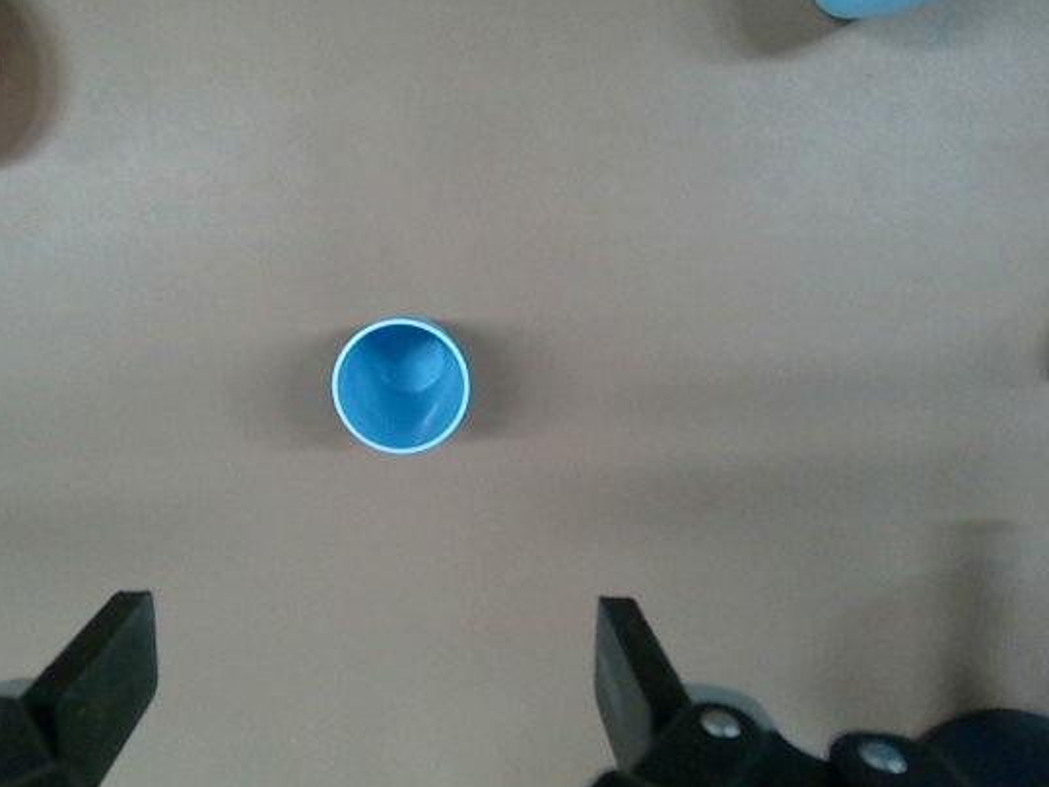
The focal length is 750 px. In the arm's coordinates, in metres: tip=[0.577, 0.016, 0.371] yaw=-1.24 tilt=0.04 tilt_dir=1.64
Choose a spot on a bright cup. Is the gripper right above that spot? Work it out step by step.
Bright cup: at (403, 387)
Going straight down, the gripper lands at: (432, 369)
Error right in the image ≈ -0.021 m
Error up in the image ≈ -0.013 m
Image right, in the arm's axes = (cos(yaw), sin(yaw)) = (cos(-1.24), sin(-1.24)) = (0.325, -0.946)
Image up, in the arm's axes = (-sin(yaw), cos(yaw)) = (0.946, 0.325)
Move = error right * image right + error up * image up = -0.021 * (0.325, -0.946) + (-0.013) * (0.946, 0.325) = (-0.019, 0.016) m
New position = tip + move = (0.577, 0.016) + (-0.019, 0.016) = (0.558, 0.032) m
Length of the move = sqrt((-0.019)^2 + 0.016^2) = 0.025 m
Lined up (within 0.02 m)? 0.025 >= 0.02, so no
